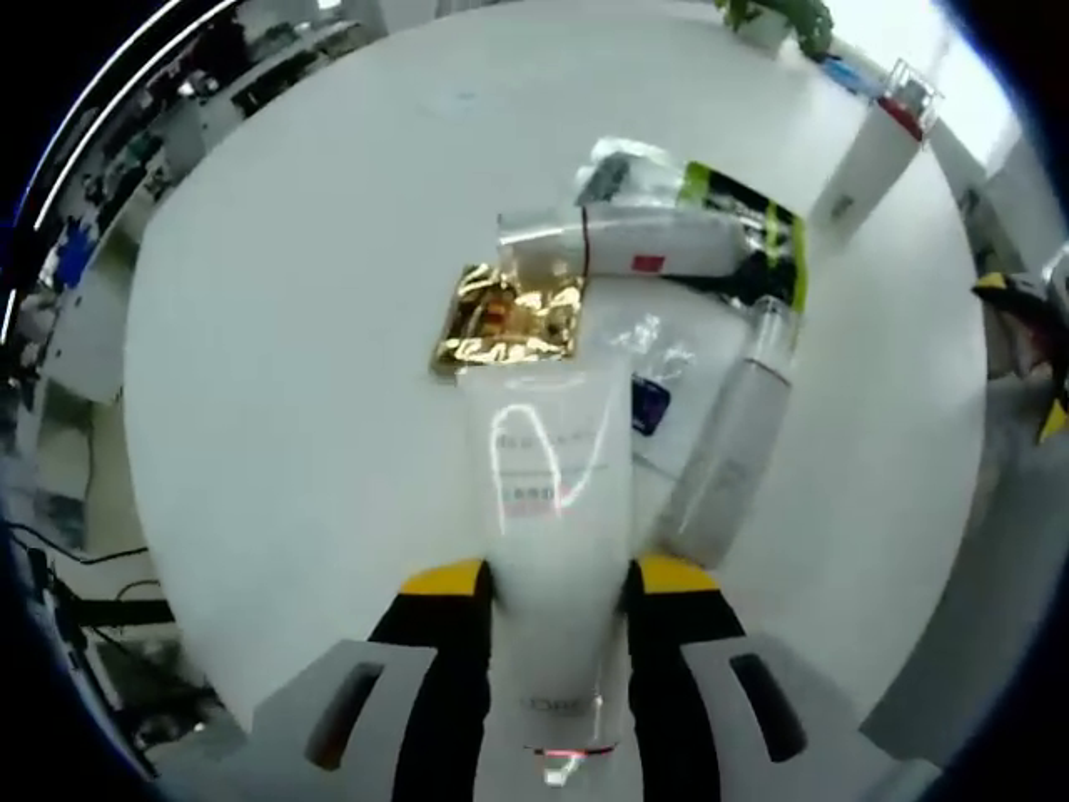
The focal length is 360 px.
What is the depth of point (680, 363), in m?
0.16
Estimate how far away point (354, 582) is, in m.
0.14
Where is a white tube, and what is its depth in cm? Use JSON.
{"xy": [552, 421], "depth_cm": 9.9}
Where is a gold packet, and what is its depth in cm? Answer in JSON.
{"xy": [510, 316], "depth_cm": 16.6}
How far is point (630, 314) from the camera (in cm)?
16.7
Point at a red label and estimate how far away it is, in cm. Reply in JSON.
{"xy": [643, 263], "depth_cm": 15.8}
